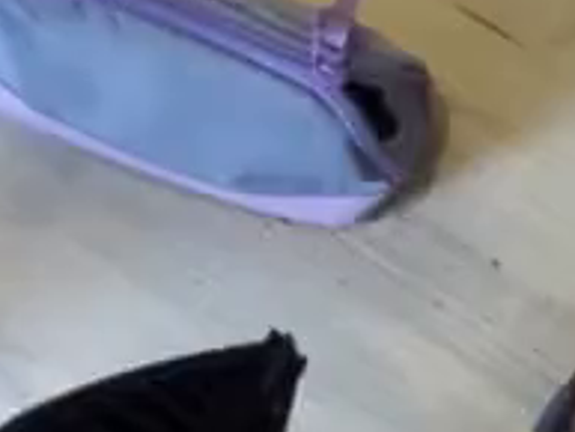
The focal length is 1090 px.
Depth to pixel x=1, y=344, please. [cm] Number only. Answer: 48.9
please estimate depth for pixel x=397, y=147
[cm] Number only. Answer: 43.4
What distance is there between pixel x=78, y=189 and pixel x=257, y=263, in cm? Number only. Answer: 9.0
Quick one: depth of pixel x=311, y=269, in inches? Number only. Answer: 18.4
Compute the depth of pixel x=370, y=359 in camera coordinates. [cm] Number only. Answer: 44.6
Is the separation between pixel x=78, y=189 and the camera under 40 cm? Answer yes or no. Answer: No
